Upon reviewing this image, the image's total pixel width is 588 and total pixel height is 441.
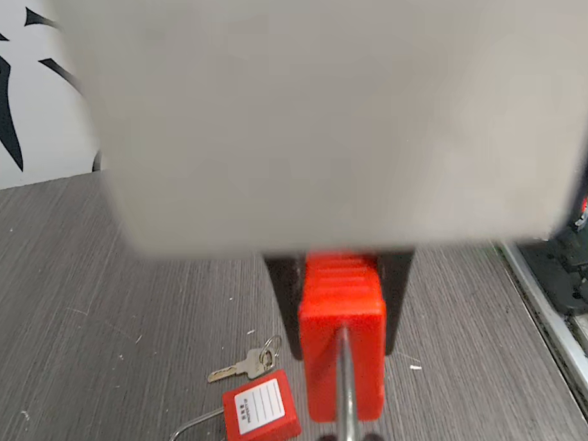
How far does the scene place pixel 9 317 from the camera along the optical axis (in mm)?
446

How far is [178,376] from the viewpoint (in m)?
0.35

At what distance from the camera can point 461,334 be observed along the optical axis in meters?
0.32

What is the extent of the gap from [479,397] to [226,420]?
0.17 metres

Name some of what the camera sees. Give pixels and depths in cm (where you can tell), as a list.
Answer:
- red padlock (325, 377)
- small silver metal key (242, 367): 34.2 cm

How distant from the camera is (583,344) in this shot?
11.49 inches

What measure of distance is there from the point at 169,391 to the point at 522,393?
257 millimetres

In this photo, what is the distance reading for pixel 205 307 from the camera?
0.40 m

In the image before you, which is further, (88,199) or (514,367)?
(88,199)

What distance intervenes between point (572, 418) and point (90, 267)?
44.8 centimetres

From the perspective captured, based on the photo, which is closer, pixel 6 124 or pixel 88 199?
pixel 88 199

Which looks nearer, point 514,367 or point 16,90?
point 514,367

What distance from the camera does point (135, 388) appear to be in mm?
353

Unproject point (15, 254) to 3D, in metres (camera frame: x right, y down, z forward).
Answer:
(-0.302, 0.035, 0.519)

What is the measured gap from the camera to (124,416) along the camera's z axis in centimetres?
33.8

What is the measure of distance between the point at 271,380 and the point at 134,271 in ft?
0.70

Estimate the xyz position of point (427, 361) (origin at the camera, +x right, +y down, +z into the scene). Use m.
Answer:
(0.100, 0.097, 0.309)

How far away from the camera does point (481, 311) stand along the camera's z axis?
0.33m
